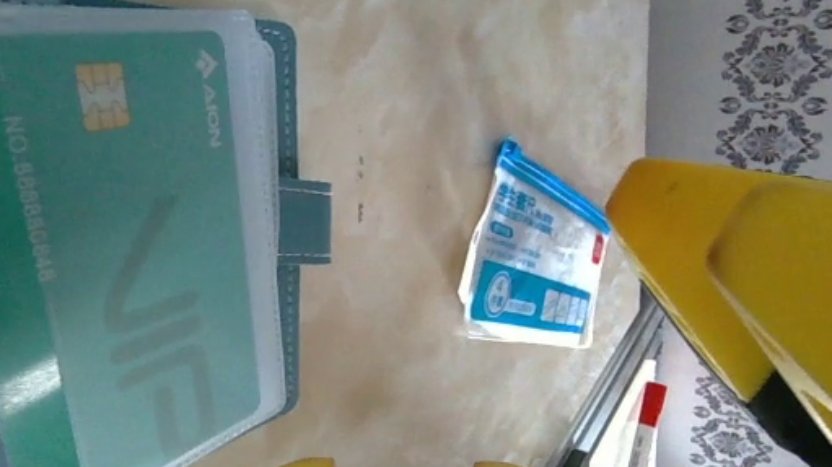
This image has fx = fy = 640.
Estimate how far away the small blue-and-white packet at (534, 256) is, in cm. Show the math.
Real size ≈ 8.4 cm
Edge pixels: (520, 341), (549, 171)
Size in pixels = √((549 − 520)² + (341 − 171)²) = 172 px
Distance = focal length × real size ÷ size in pixels = 640 × 8.4 ÷ 172 = 31.3 cm
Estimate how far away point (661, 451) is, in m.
0.647
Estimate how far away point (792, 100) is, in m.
0.460
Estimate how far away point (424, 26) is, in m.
0.214
